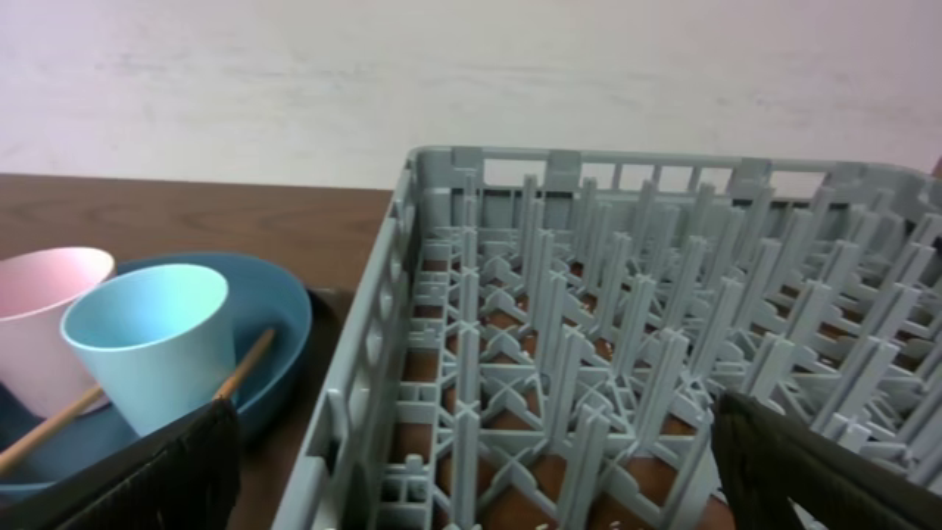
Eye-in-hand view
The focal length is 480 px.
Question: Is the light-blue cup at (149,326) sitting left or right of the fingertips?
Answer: left

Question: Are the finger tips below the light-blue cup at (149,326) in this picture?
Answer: yes

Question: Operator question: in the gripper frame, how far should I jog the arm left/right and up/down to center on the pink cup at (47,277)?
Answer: 26.1 centimetres left and 5.9 centimetres down

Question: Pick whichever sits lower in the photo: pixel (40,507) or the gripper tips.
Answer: pixel (40,507)

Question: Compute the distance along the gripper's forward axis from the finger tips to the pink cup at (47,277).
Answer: 18.9 centimetres

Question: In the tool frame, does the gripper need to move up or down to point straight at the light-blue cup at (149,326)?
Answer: down

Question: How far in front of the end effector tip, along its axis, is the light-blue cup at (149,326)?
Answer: 16.9 centimetres

